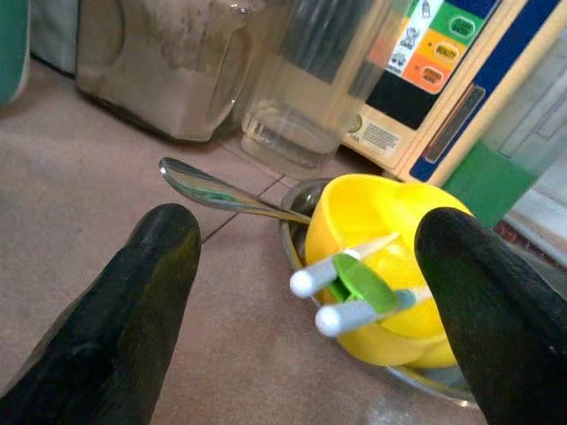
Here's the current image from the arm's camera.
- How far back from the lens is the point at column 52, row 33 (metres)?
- About 0.258 metres.
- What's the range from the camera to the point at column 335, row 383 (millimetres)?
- About 155 millimetres.
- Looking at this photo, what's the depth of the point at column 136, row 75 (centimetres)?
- About 23.3 centimetres.
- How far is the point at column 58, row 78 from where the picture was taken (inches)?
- About 10.7 inches.
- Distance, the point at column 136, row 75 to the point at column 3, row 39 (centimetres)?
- About 6.8 centimetres.
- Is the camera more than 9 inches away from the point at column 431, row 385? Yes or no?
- No.
